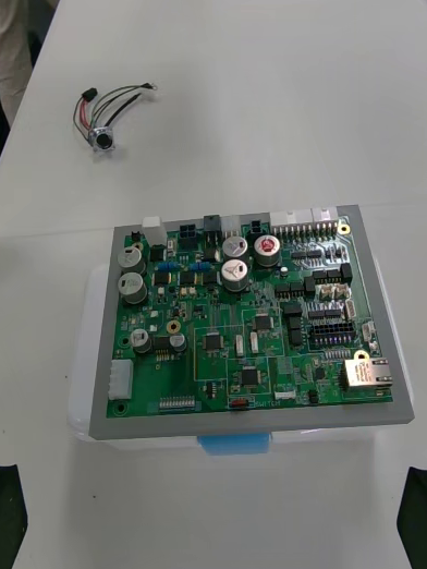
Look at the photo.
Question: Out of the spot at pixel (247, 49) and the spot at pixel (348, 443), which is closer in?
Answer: The spot at pixel (348, 443), it seems.

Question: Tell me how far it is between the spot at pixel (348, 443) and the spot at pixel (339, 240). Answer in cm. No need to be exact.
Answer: Around 18 cm.

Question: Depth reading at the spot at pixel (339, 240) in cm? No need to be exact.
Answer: It's 31 cm away.

